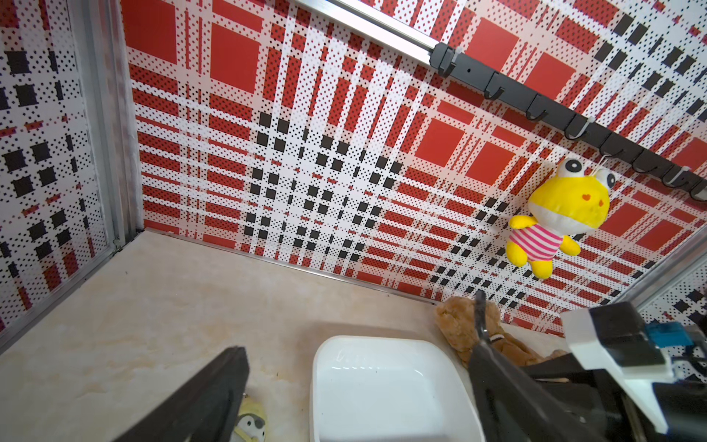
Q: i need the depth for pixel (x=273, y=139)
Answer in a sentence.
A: The depth of pixel (x=273, y=139) is 45.2 centimetres.
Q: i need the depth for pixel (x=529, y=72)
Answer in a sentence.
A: The depth of pixel (x=529, y=72) is 40.3 centimetres.
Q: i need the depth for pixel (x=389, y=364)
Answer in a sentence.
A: The depth of pixel (x=389, y=364) is 43.4 centimetres.
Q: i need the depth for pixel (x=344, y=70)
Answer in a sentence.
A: The depth of pixel (x=344, y=70) is 39.7 centimetres.
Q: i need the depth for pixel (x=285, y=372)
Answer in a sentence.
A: The depth of pixel (x=285, y=372) is 38.4 centimetres.
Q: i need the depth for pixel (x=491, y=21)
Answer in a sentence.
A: The depth of pixel (x=491, y=21) is 36.8 centimetres.
